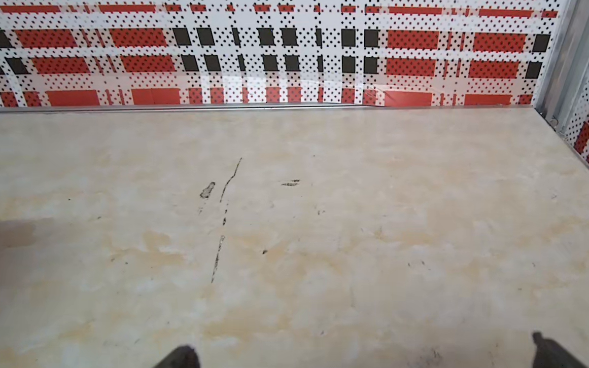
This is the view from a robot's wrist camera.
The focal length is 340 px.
In this image, the depth of point <577, 29> is roughly 343 mm.
In this image, the depth of point <494, 79> is roughly 413 mm.
In this image, the depth of point <80, 20> is roughly 484 mm.
